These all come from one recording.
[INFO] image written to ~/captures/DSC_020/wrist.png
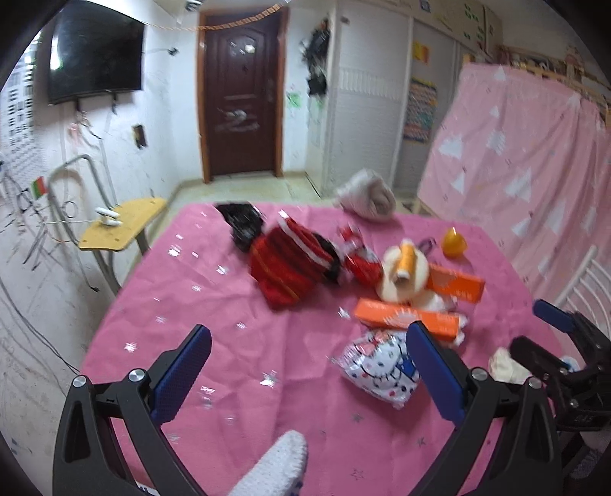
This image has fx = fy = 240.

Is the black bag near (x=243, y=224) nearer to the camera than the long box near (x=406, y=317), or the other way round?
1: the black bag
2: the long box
2
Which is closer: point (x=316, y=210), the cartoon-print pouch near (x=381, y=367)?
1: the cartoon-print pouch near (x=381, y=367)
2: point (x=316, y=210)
1
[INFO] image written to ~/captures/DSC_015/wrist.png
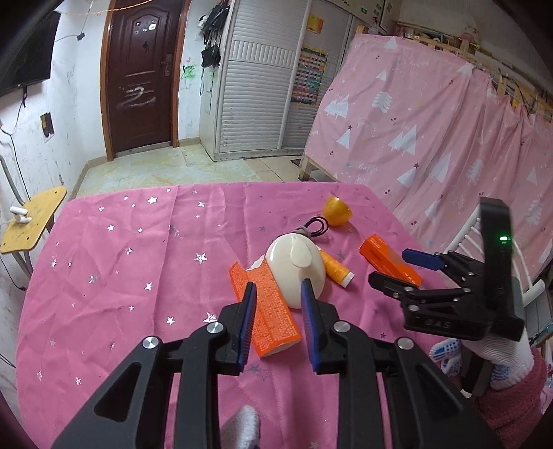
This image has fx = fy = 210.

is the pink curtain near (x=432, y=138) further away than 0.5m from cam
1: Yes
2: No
1
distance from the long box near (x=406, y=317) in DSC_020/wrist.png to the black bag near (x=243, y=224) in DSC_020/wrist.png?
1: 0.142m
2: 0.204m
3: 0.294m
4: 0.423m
2
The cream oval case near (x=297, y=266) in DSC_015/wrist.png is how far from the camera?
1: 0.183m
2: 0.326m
1
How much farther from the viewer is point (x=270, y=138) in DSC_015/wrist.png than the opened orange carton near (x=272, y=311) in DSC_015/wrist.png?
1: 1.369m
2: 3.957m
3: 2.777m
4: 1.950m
4
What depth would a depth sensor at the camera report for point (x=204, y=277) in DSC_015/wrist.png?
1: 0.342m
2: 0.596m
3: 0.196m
3
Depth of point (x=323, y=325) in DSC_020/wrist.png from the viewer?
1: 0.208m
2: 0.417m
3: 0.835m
1
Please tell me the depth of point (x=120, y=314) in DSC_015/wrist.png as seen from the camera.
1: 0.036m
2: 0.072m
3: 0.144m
3
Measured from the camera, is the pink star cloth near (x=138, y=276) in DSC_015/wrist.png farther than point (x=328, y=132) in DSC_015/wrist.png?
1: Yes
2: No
2
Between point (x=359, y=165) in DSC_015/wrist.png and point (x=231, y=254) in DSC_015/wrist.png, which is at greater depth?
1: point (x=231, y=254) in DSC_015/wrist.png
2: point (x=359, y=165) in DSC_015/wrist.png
2
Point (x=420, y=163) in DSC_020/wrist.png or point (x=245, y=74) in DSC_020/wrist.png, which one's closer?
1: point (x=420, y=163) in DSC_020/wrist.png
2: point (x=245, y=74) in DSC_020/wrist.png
2
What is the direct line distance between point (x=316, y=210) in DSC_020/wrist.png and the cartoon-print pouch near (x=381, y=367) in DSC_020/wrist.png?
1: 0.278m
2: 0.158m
1
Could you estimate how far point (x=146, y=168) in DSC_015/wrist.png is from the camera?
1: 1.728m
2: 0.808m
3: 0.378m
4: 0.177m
1
